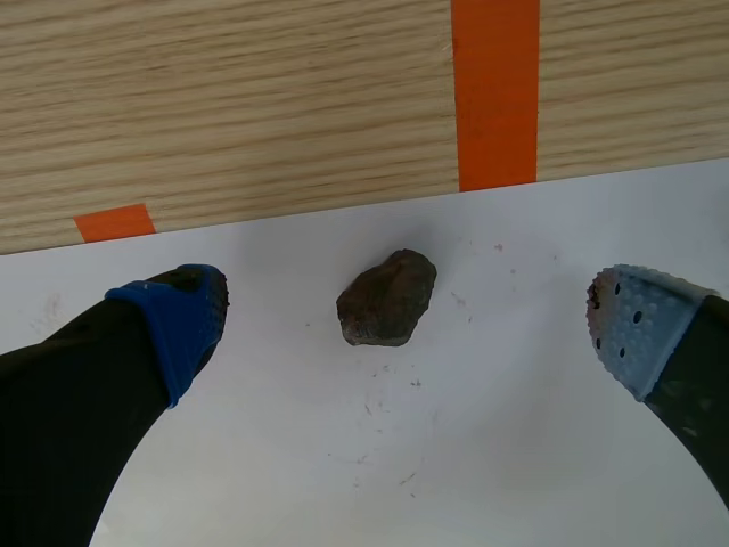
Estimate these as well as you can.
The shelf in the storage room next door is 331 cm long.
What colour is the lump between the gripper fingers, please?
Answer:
Dark brown.
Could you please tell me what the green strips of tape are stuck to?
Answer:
The tape is orange, on the wood-grain surface.
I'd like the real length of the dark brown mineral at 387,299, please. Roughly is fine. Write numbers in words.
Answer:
three centimetres
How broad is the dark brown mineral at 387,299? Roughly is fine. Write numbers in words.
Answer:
two centimetres
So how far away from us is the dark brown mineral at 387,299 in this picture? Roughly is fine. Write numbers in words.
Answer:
eleven centimetres
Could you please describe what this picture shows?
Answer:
A small rock-like lump lies on a pale surface between two gripper fingers, with a wood-grain surface and strips of tape above it.
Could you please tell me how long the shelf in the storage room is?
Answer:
The shelf in the storage room is 331 cm long.
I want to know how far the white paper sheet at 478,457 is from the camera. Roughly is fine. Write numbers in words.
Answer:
fifteen centimetres
